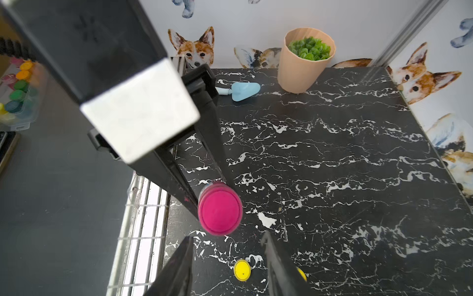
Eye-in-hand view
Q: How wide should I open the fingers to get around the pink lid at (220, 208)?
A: 1.2 inches
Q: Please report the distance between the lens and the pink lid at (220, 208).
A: 4.7 inches
